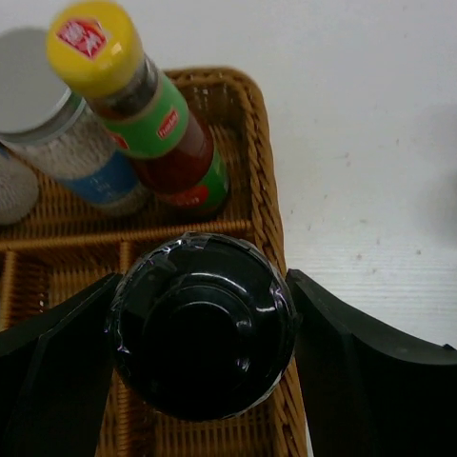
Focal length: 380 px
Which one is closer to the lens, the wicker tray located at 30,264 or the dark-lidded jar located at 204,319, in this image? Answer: The dark-lidded jar is nearer.
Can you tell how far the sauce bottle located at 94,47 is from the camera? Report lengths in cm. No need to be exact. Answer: About 13 centimeters.
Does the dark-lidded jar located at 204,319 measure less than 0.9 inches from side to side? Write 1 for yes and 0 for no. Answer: 0
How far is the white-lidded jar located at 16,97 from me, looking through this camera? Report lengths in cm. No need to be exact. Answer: Somewhere near 17 centimeters.
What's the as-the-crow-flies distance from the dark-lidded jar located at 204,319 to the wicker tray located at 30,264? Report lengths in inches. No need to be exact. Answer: That's roughly 9 inches.
